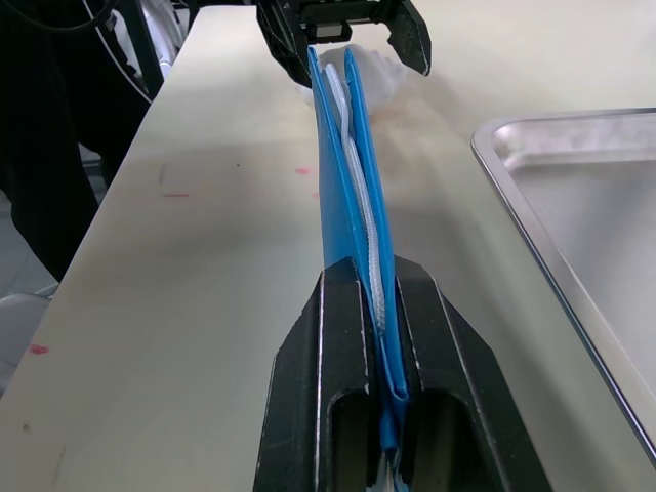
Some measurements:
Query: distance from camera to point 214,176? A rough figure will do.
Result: 26cm or so.
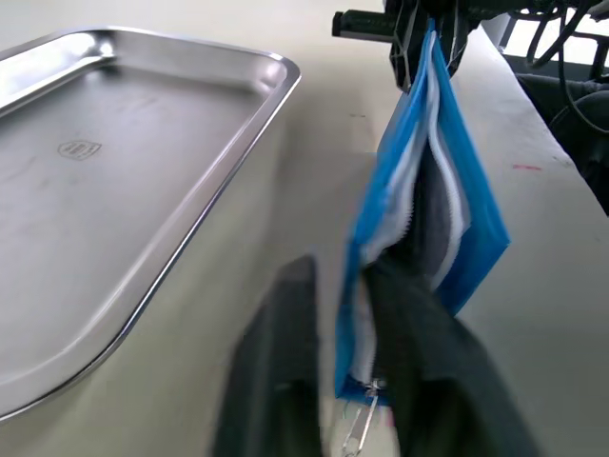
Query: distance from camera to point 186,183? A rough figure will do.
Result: 22cm or so.
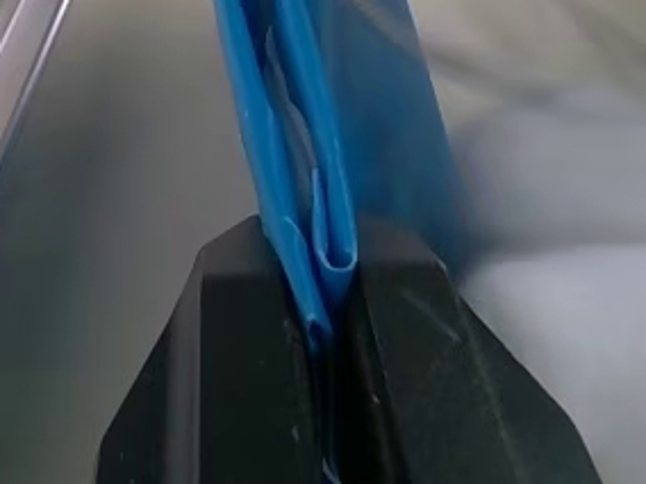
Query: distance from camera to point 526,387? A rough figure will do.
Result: 7cm or so.
